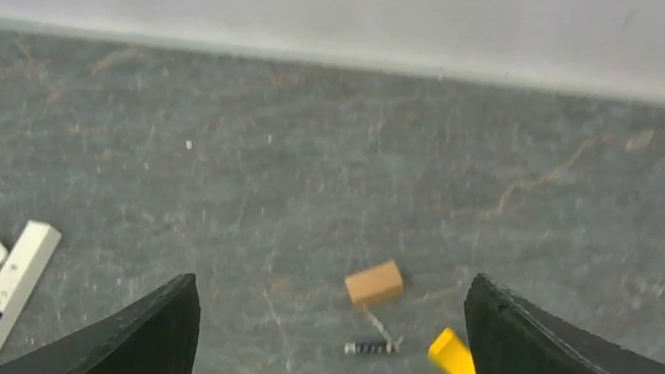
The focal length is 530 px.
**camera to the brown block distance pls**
19.3 inches

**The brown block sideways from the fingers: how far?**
1.4 inches to the right

